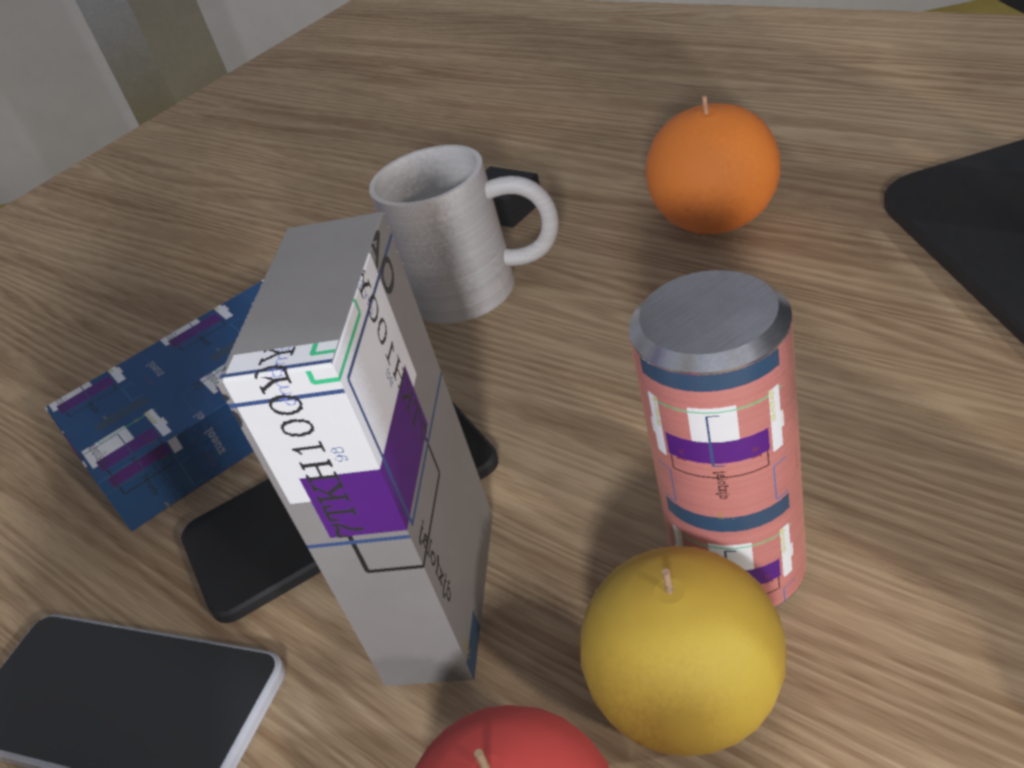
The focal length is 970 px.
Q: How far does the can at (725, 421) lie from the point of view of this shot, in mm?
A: Somewhere near 313 millimeters.
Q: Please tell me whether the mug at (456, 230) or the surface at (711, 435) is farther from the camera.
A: The mug at (456, 230) is the farther one.
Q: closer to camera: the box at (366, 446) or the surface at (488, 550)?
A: The box at (366, 446) is closer.
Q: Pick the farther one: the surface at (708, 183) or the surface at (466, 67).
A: It would be the surface at (466, 67).
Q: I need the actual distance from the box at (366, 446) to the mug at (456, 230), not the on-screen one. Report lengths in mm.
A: I'd say 262 millimeters.
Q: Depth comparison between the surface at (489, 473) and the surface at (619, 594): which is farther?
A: The surface at (489, 473), I'd say.
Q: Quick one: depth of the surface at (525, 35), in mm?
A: Looks like 914 millimeters.
